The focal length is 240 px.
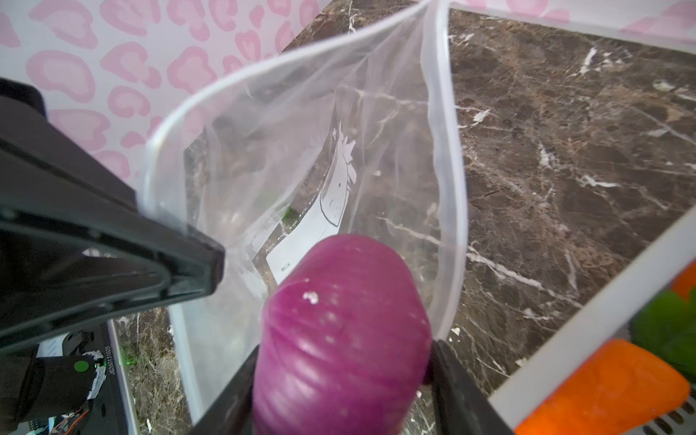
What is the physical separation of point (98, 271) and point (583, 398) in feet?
0.910

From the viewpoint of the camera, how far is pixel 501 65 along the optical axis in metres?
0.323

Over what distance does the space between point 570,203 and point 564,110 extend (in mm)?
110

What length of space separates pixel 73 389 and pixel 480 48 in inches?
26.76

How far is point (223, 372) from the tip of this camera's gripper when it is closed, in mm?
244

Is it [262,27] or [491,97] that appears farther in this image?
[262,27]

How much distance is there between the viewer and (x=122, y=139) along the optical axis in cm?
47.3

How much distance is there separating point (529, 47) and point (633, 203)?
0.221 m

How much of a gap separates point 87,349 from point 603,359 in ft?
1.922

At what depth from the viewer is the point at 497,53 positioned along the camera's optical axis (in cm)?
33.2

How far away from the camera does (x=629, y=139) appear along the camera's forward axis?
0.240m

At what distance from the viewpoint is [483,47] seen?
34.4 centimetres

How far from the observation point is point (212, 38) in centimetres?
48.5

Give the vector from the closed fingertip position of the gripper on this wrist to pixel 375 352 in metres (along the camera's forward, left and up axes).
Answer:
(-0.034, -0.008, 0.019)

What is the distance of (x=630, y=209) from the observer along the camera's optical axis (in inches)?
8.60

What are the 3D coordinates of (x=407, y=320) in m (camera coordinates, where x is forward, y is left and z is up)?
(0.068, -0.017, -0.027)

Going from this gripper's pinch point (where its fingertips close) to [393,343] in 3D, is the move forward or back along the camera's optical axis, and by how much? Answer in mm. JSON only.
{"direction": "back", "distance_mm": 31}

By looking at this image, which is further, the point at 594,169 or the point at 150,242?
the point at 594,169

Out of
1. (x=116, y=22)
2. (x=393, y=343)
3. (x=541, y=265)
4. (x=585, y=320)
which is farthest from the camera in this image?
(x=116, y=22)

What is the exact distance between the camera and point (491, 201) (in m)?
0.261

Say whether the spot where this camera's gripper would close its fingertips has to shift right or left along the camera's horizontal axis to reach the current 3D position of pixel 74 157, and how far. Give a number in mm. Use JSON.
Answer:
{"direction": "left", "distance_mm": 82}

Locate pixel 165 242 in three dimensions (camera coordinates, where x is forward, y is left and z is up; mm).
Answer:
(73, 54, -7)

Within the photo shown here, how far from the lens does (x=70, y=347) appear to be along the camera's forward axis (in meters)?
0.360

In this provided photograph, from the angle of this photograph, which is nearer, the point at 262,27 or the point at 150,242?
the point at 150,242

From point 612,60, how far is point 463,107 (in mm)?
159

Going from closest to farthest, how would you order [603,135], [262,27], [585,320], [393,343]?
[393,343]
[585,320]
[603,135]
[262,27]

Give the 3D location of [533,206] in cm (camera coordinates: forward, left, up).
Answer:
(24.5, -18.8, 1.1)
